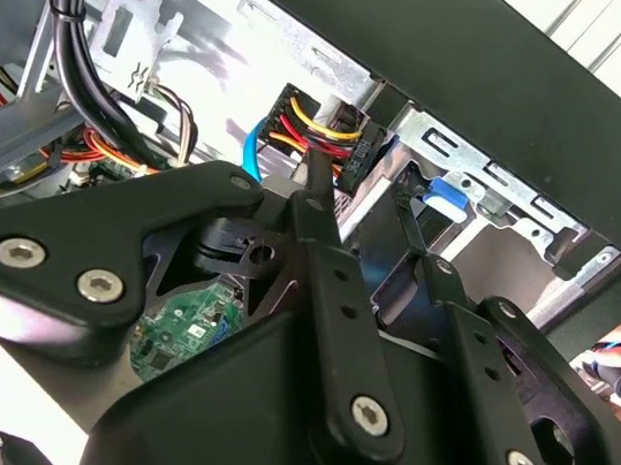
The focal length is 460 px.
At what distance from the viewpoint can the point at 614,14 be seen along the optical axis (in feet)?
0.903

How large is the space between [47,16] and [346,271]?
0.576 ft

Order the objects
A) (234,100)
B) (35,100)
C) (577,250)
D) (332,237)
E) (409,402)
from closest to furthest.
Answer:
(409,402) < (332,237) < (577,250) < (35,100) < (234,100)

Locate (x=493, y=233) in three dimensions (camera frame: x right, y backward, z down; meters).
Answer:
(0.106, -0.262, 0.000)

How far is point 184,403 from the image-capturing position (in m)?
0.061

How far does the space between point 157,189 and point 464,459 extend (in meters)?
0.075

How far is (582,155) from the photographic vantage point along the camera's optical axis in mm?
142

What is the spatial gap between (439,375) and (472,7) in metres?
0.099

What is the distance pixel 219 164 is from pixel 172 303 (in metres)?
0.303

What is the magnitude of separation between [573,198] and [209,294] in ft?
0.972

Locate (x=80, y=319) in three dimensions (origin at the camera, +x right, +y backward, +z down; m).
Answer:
(-0.032, -0.063, 0.012)

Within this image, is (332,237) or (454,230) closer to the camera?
(332,237)

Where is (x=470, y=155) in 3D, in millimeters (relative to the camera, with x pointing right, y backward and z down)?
(53, -148, -25)

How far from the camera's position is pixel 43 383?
64 millimetres

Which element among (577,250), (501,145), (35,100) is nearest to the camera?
(501,145)

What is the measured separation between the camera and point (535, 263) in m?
0.207

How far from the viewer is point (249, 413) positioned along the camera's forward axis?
0.064 meters

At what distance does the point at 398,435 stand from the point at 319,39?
10.9 centimetres

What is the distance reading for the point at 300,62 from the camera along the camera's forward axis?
0.137m

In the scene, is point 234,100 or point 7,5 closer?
point 7,5

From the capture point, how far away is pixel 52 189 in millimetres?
350

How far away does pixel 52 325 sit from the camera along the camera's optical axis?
6.3cm

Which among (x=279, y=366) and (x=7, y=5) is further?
(x=7, y=5)
